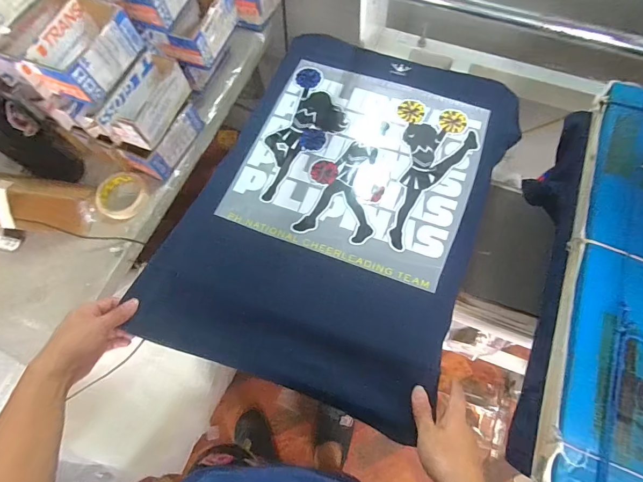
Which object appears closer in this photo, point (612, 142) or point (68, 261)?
point (612, 142)

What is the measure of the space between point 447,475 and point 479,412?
102.0 cm

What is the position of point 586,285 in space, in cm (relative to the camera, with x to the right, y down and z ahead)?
(34.4, 5.8, 45.9)

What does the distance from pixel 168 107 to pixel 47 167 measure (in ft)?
0.996

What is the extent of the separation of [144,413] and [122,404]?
59mm

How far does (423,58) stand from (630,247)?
1.994ft

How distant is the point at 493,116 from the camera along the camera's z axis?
0.623 meters

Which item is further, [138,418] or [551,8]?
[138,418]

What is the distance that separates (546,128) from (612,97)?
0.579 m

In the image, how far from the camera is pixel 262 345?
576 millimetres

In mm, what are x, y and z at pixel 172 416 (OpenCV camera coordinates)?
(-369, 436, 935)

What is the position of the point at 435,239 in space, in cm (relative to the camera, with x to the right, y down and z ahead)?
(17.4, -0.3, 54.5)

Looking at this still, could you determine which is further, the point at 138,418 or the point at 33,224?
the point at 138,418

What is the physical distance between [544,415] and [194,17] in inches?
37.66

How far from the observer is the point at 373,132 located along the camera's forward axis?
62.4cm

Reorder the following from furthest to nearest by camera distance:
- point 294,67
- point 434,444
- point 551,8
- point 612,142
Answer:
point 551,8 → point 294,67 → point 612,142 → point 434,444

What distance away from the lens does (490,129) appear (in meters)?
0.614

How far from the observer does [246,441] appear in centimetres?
124.5

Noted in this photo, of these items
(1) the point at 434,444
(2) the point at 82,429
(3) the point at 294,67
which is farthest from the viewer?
(2) the point at 82,429

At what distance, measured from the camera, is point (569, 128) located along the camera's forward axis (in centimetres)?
65.7

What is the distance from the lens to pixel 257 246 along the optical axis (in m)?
0.580

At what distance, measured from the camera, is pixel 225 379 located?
3.393 feet

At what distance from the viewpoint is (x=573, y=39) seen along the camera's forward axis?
0.629 meters
